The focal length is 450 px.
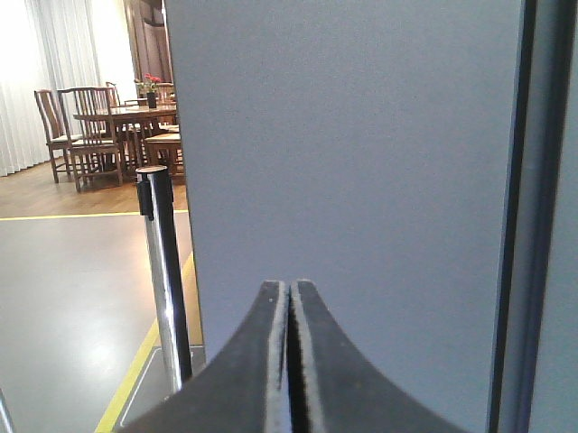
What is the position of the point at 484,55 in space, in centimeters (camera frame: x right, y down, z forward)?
(20.8, -15.3, 47.9)

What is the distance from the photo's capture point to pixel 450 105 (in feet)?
1.61

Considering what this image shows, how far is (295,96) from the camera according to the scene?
0.50 meters

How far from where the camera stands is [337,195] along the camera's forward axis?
0.53 meters

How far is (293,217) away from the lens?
0.54 m

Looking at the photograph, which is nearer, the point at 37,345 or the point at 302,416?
the point at 302,416

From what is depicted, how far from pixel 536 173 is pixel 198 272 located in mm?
409

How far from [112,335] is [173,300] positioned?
3.586 feet

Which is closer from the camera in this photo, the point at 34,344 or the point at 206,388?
the point at 206,388

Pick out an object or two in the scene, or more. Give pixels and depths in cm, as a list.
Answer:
- dark grey fridge (353, 179): 52.9 cm

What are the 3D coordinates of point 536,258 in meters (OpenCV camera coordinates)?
(0.295, 0.070, 0.538)

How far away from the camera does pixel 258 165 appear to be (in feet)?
1.71

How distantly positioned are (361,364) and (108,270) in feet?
8.88

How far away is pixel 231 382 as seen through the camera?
7.1 centimetres

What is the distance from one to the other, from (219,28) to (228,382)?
0.46m

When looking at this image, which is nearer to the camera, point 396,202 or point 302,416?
point 302,416

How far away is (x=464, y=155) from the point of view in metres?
0.51

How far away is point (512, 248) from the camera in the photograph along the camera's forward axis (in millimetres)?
539
